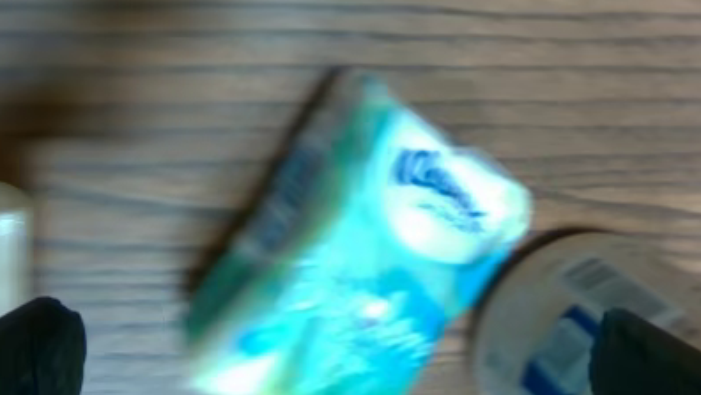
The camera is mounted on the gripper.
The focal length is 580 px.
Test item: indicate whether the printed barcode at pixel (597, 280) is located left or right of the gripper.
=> Right, that's it.
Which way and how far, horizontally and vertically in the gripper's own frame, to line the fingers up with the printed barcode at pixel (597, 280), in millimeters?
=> Shift 71 mm to the right and 30 mm down.
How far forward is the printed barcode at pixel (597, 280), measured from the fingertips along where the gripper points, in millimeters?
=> 48 mm more.
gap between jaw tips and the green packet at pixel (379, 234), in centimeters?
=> 2.8 cm.
